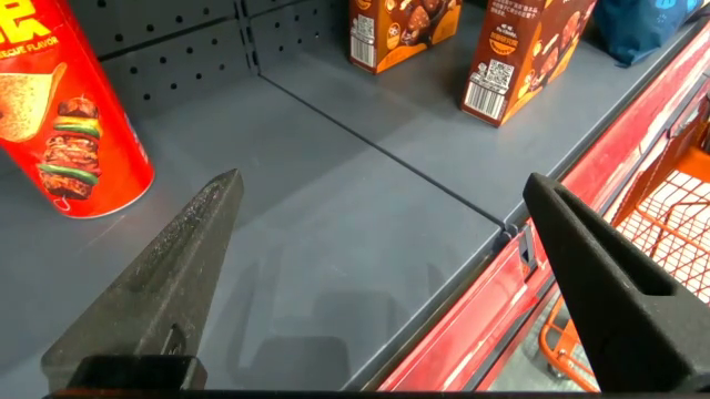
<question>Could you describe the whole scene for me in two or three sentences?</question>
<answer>Two dark gripper fingers reach over a grey store shelf with a red front edge. A red snack canister stands on the left, two brown and orange boxes are at the back, and part of a blue package shows at the upper right. An orange shopping cart is beside the shelf.</answer>
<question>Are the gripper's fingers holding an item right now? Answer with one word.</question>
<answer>No</answer>
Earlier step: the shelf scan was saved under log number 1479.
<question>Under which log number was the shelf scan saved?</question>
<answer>Log number 1479</answer>
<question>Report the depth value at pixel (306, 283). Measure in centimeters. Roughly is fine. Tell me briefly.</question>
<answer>Somewhere near 21 cm.</answer>
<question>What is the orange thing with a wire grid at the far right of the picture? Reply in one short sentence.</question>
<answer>It is an orange shopping cart.</answer>
